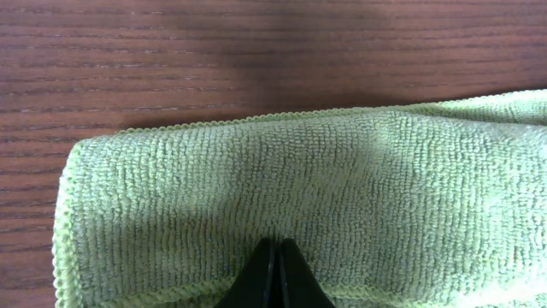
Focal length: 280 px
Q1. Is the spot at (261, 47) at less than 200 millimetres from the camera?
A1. Yes

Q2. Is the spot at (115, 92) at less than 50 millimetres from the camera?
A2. No

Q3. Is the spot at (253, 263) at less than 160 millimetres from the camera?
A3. Yes

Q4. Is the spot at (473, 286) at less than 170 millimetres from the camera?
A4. Yes

